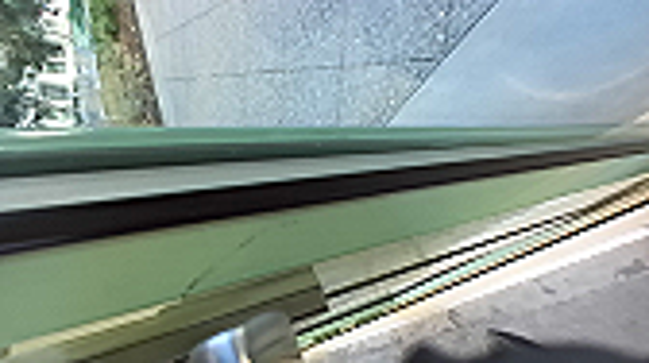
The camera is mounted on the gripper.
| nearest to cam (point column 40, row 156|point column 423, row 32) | Point column 40, row 156 |
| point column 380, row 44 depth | 130 centimeters |
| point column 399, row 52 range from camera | 126 centimeters |
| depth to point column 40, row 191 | 15 centimeters |
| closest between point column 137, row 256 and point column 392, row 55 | Point column 137, row 256 |
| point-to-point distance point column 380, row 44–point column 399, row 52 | 9 centimeters |
